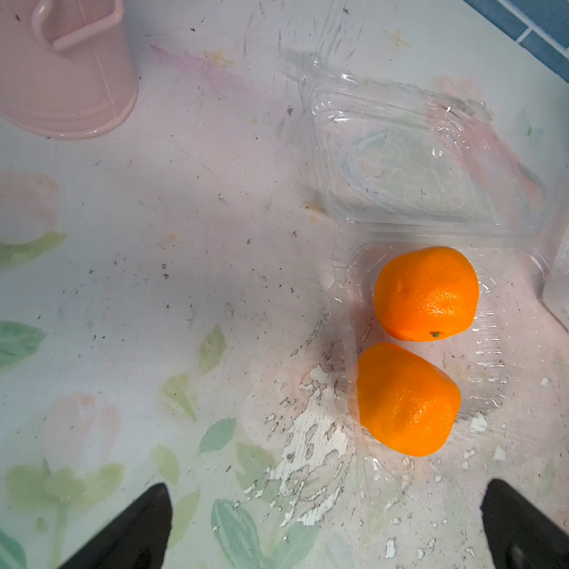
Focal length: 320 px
the open box at (518, 373) L/R of the jaws:
Right
the open box at (518, 373) forward distance from tips along the gripper's pointing direction:
7.6 inches
